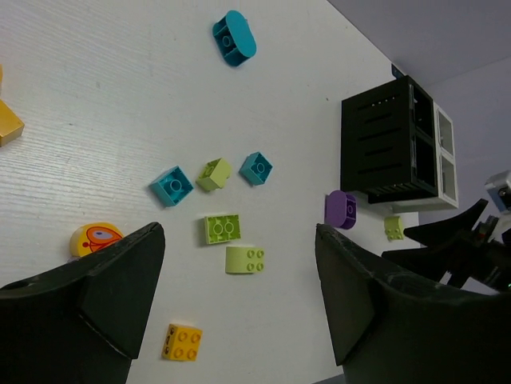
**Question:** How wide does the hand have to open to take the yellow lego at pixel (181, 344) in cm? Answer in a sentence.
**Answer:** That'd be about 3.6 cm.

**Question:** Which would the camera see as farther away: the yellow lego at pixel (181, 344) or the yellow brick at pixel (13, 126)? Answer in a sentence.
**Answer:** The yellow lego lies farther out.

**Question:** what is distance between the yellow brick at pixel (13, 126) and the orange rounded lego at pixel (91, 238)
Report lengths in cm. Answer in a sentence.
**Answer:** That's roughly 10.7 cm.

